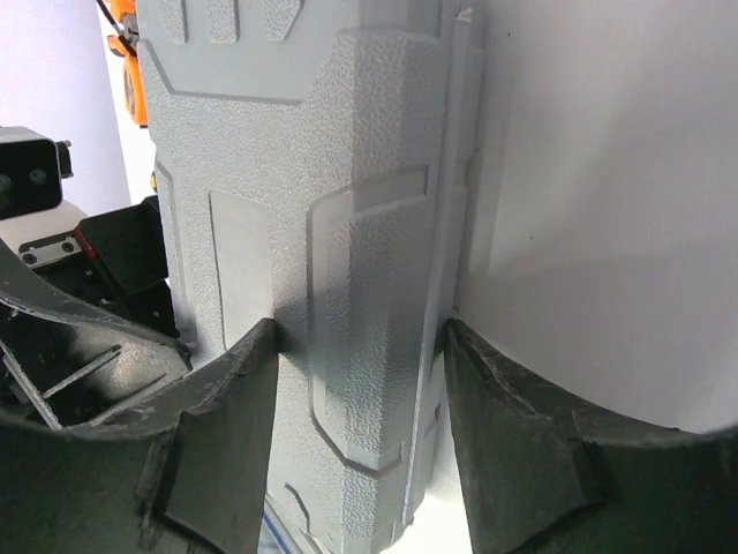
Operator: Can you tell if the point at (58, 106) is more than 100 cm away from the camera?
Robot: Nope.
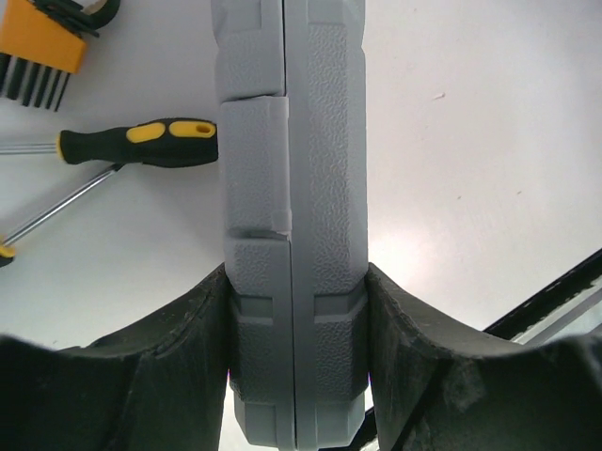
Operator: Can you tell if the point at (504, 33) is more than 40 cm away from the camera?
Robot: Nope.
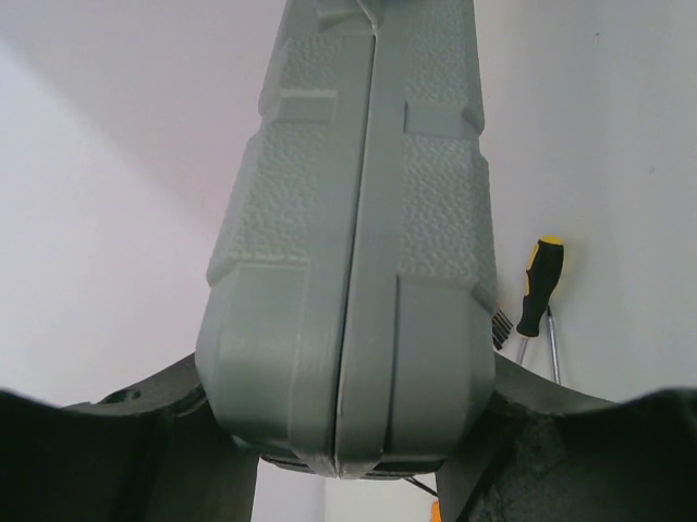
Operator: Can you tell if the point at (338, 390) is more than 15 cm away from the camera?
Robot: Nope.
